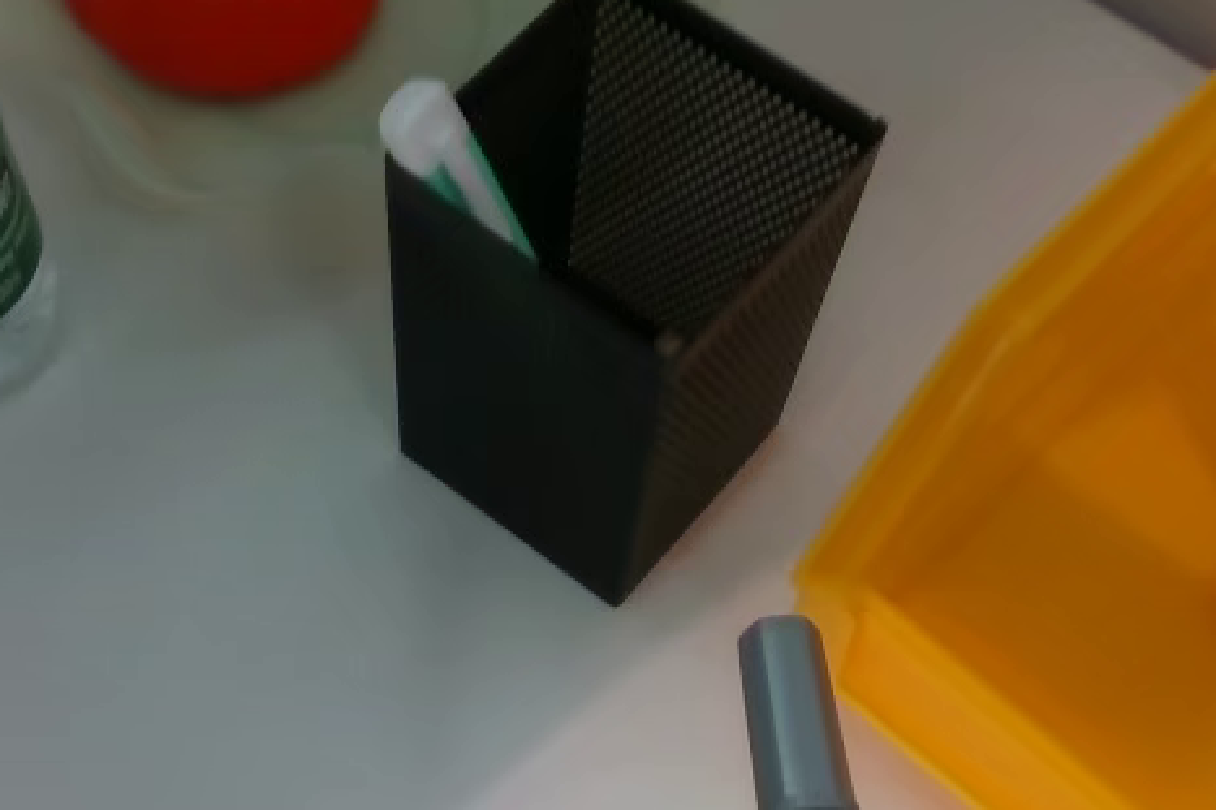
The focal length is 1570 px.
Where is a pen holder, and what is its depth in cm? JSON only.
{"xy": [618, 420], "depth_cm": 32.0}
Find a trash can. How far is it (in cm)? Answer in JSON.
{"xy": [1113, 589], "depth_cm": 39.0}
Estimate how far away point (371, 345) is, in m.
0.417
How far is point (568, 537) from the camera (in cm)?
37.5
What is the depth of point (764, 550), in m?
0.395
